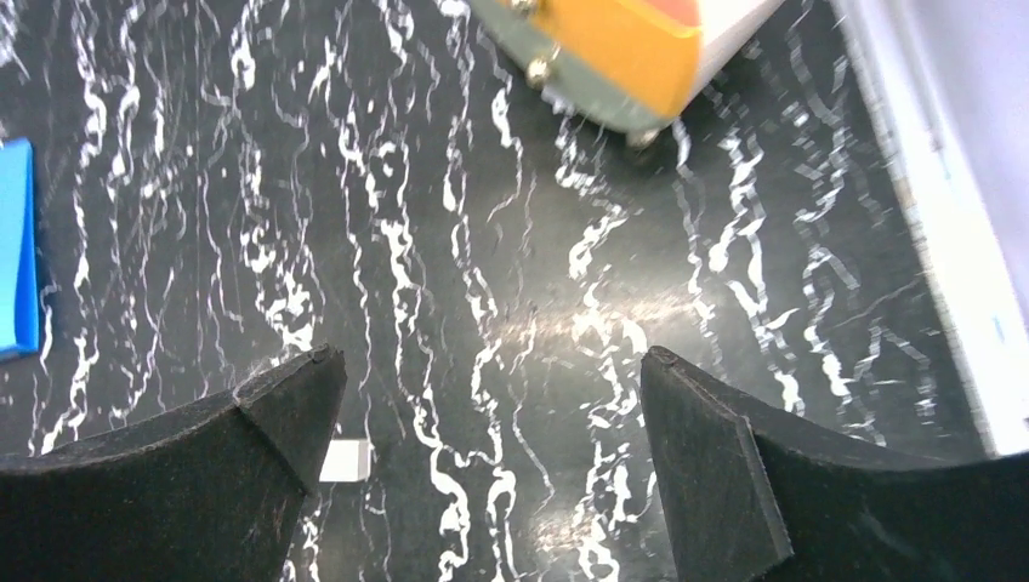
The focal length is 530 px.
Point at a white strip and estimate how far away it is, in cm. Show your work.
Position in the image: (962, 257)
Endpoints: (914, 230), (983, 207)
Size in the image = sqrt((983 - 914)**2 + (230 - 207)**2) = 73 px
Real size ~ 5.5 cm
Depth = focal length * real size / size in the image = 530 * 5.5 / 73 = 39.9 cm
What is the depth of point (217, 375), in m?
0.457
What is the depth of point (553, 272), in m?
0.424
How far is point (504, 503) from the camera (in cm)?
39.7
